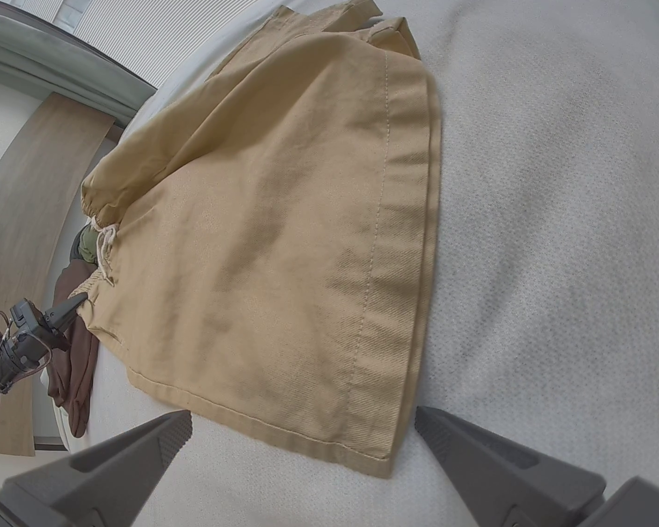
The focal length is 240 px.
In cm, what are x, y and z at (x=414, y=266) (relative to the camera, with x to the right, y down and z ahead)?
(3.2, 0.1, 8.9)

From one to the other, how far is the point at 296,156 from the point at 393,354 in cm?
11.7

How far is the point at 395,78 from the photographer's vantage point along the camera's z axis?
0.108 meters

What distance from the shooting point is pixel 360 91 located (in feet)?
0.388

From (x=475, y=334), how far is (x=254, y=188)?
136mm

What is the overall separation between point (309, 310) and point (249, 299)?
3.8 centimetres

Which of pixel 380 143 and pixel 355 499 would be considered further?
pixel 380 143

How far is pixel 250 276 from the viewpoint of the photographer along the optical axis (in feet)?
0.416

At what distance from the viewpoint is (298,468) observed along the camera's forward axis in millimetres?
81

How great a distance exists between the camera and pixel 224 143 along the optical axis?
177 millimetres

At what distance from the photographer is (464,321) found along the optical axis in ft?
0.245

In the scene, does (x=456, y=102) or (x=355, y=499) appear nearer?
(x=355, y=499)

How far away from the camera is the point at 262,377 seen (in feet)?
0.343

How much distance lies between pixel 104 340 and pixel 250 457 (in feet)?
0.974

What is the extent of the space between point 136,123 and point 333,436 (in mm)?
1207

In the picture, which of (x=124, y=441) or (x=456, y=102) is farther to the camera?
(x=456, y=102)

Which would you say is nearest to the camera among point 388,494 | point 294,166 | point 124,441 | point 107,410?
point 124,441

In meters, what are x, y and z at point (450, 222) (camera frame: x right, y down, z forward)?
(0.045, -0.016, 0.087)

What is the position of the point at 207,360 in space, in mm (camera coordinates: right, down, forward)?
(-72, 57, 124)

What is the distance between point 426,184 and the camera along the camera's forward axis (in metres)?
0.096

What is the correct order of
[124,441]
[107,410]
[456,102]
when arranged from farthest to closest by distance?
[107,410], [456,102], [124,441]

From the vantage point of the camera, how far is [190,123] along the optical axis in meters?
0.177

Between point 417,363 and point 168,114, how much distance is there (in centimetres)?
25.9
